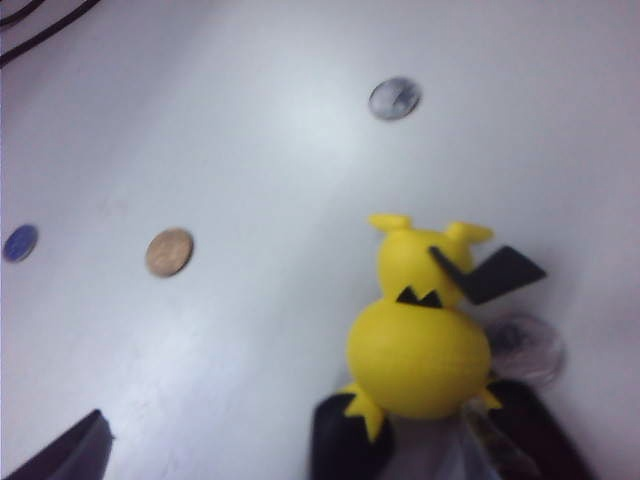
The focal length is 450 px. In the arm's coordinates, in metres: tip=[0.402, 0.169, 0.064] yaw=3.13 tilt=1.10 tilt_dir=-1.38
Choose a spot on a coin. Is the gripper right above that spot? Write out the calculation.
Coin: pixel (170, 250)
Where the gripper would land: (327, 430)
Offset right in the picture: about -0.069 m
Offset up in the picture: about 0.066 m
Picture right, in the arm's axes = (cos(yaw), sin(yaw)) = (cos(3.13), sin(3.13)) = (-1.000, 0.012)
Picture up, in the arm's axes = (-sin(yaw), cos(yaw)) = (-0.012, -1.000)
Move = offset right * picture right + offset up * picture up = -0.069 * (-1.000, 0.012) + 0.066 * (-0.012, -1.000) = (0.068, -0.067) m
New position = tip + move = (0.402, 0.169) + (0.068, -0.067) = (0.470, 0.102) m
Length of the move = sqrt(0.068^2 + (-0.067)^2) = 0.095 m
Lined up (within 0.02 m)? 0.095 >= 0.02, so no
